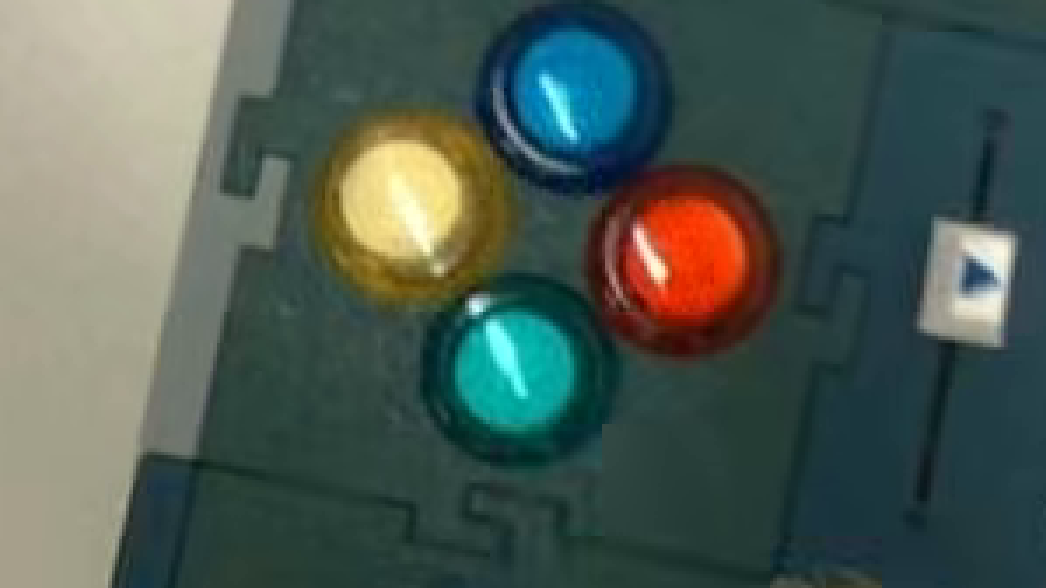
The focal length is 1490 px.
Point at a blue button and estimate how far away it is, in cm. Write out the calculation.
Position in the image: (575, 92)
Endpoints: (573, 5), (573, 190)
Span in pixels = 190 - 5 = 185 px
Physical span: about 3.0 cm
Depth = focal length * physical span / span in pixels = 1490 * 3.0 / 185 = 24.2 cm
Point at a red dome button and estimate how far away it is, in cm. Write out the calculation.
Position in the image: (683, 260)
Endpoints: (682, 166), (682, 355)
Span in pixels = 355 - 166 = 189 px
Physical span: about 3.1 cm
Depth = focal length * physical span / span in pixels = 1490 * 3.1 / 189 = 24.4 cm
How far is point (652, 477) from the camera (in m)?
0.252
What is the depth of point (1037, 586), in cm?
25.6
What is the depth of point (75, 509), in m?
0.331
